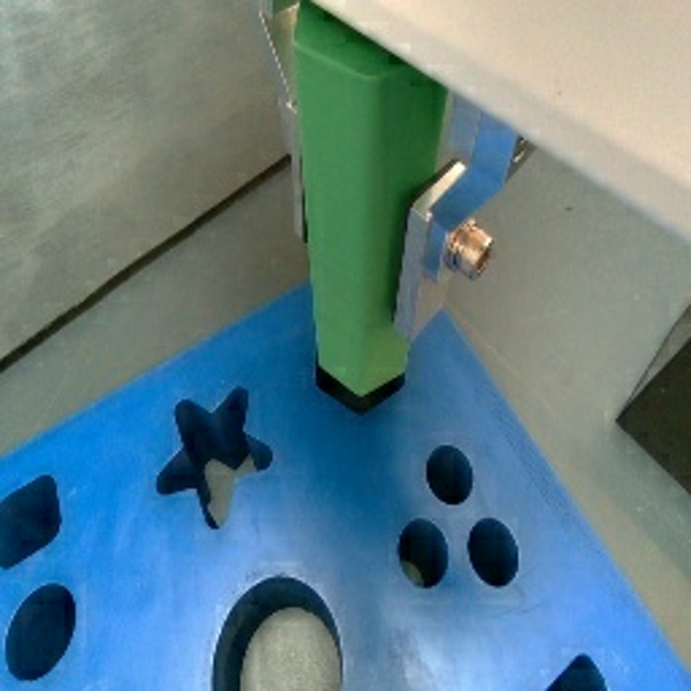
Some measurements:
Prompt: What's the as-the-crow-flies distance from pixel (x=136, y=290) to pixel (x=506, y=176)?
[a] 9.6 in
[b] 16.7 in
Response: [a] 9.6 in

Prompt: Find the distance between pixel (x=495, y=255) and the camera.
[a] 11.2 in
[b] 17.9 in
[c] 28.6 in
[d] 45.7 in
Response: [a] 11.2 in

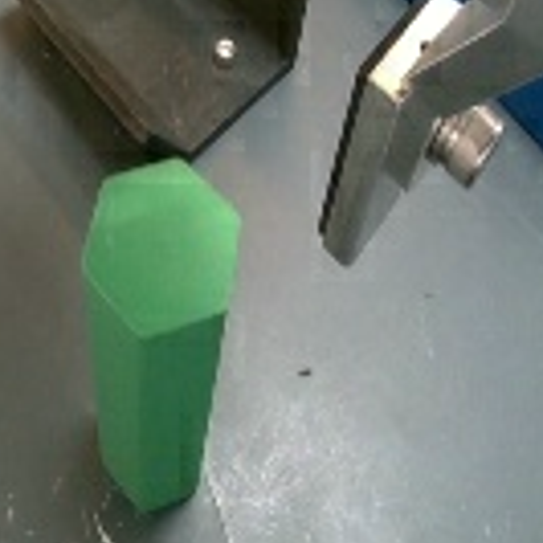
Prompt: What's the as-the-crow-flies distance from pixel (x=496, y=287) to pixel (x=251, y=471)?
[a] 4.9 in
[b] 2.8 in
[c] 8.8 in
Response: [a] 4.9 in

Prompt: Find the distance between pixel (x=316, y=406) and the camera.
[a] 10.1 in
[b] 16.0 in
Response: [a] 10.1 in

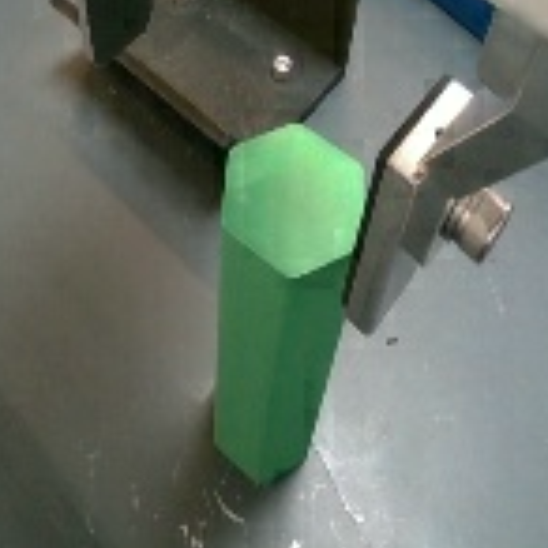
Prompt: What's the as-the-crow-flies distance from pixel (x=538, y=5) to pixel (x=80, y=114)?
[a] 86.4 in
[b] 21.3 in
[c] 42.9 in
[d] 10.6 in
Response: [d] 10.6 in

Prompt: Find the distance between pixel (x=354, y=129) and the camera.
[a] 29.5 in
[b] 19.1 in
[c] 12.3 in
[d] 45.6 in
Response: [c] 12.3 in

